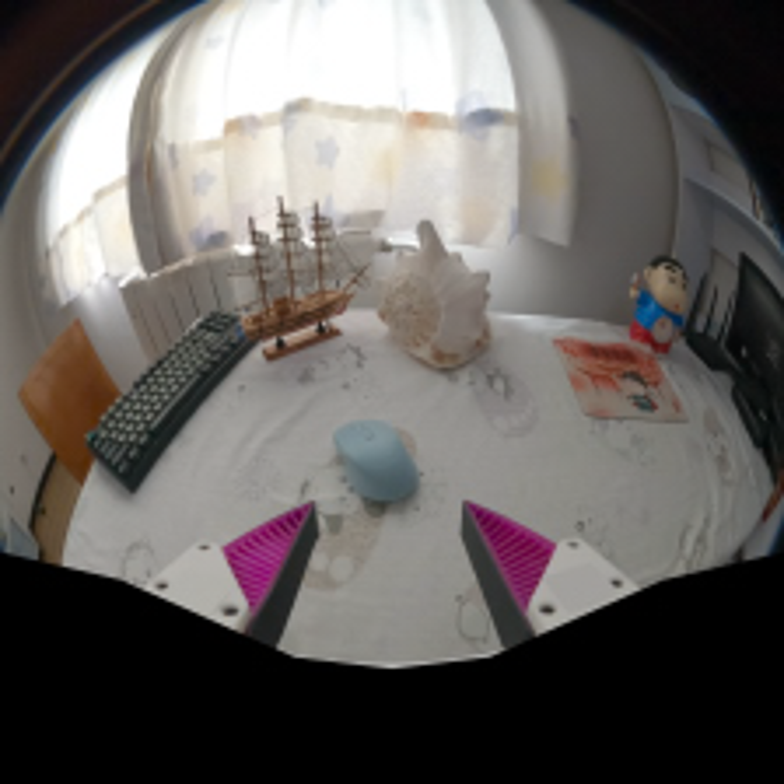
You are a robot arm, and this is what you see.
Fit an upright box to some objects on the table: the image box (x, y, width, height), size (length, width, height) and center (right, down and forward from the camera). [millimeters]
- blue computer mouse: [332, 420, 88, 84], [89, 55, 35], [-19, 66, 287] mm

